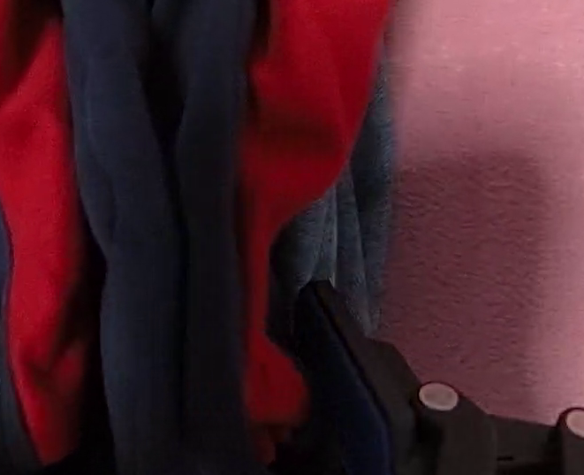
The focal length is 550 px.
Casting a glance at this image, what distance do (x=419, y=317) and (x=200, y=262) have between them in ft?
0.298

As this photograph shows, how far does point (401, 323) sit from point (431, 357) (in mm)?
14

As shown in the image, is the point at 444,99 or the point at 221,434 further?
the point at 444,99

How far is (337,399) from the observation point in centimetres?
10.2

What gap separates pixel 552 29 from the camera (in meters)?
0.135

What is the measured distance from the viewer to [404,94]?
154 mm

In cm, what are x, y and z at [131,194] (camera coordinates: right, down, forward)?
(-2.6, -0.7, 8.4)

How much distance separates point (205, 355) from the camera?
91 millimetres

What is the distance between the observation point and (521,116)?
0.465ft

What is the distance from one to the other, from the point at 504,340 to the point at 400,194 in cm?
5.4

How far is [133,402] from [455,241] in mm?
103

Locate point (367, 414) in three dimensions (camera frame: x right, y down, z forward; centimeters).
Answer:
(1.4, 3.0, 9.0)

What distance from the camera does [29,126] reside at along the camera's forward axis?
0.089 metres

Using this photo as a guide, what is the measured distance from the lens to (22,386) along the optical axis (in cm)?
8.8

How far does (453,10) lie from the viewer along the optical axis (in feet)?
0.476

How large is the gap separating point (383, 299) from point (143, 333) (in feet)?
0.305

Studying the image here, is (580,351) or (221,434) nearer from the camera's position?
(221,434)

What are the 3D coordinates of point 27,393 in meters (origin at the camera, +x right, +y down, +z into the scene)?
(-0.046, 0.030, 0.088)

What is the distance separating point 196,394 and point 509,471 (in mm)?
57

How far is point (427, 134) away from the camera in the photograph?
0.153 meters
